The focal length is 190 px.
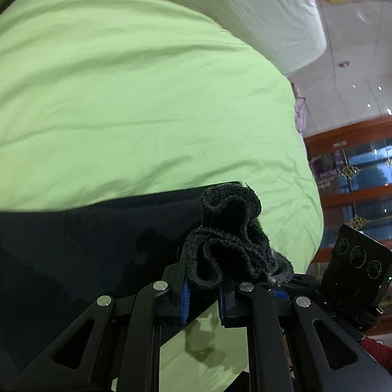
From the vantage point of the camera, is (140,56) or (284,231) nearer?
(140,56)

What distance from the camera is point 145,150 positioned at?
180mm

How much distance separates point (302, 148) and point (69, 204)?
76.4cm

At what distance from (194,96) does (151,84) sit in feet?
0.24

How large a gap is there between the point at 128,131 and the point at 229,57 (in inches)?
12.32

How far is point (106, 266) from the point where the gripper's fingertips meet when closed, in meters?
0.09

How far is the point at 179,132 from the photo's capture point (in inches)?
8.46

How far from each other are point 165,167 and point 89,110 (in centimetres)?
10.0

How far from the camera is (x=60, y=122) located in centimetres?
11.7

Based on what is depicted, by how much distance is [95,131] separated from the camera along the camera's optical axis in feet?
0.47

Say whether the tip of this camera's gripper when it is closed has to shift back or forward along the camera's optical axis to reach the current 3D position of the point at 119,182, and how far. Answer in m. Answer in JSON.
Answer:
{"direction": "forward", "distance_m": 0.030}

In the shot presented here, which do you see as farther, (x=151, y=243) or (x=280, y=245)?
(x=280, y=245)

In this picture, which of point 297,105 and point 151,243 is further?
point 297,105

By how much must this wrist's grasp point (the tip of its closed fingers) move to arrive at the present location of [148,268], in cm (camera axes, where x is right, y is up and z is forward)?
(-5.2, -2.9, 3.5)

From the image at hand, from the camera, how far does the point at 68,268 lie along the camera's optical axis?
0.12 metres

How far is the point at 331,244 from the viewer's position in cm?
204.0

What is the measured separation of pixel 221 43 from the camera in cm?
30.0

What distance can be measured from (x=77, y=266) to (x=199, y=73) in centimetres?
29.7

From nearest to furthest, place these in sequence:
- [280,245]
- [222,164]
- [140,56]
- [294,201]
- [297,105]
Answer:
[140,56] < [222,164] < [280,245] < [294,201] < [297,105]

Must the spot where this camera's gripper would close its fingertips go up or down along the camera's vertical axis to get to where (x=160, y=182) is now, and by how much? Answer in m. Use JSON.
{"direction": "up", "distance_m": 0.053}

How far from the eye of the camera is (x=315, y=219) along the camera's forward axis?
0.60m

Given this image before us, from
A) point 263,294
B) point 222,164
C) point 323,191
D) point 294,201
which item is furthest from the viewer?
point 323,191

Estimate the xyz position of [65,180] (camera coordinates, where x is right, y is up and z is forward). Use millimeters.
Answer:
(-105, 13, 123)

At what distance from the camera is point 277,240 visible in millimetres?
356

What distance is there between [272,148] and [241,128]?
136mm

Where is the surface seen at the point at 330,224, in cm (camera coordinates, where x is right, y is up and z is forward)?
(183.2, -38.2, 205.5)

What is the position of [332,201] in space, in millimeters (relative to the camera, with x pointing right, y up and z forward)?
(1761, -54, 1939)
